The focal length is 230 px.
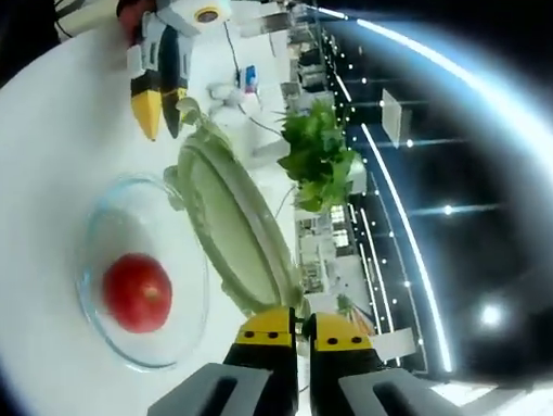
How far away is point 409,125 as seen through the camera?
11.251ft

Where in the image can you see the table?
[161, 121]

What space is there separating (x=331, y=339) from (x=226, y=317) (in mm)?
355

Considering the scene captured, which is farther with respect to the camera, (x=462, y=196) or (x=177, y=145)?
(x=462, y=196)

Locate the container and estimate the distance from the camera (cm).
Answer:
(190, 260), 32.6 cm

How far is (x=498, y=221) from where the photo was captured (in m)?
1.745

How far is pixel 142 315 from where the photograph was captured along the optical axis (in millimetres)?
152

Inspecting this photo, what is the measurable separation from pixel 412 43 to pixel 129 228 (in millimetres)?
3812

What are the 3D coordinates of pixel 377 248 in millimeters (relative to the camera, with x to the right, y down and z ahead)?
(2465, 1011, 5191)

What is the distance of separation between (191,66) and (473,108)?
9.923 ft

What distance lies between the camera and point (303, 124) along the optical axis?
59.3 centimetres

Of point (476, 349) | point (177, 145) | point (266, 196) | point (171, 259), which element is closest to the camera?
point (171, 259)

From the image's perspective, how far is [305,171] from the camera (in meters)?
0.637

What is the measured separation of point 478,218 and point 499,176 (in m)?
0.697

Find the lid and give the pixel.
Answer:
(232, 222)

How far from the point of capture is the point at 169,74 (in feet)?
0.643

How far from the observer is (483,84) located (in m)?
1.333

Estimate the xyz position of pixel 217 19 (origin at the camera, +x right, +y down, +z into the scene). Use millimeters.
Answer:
(-78, -208, 187)

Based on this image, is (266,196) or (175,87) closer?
(175,87)

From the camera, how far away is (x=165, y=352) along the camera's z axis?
212mm
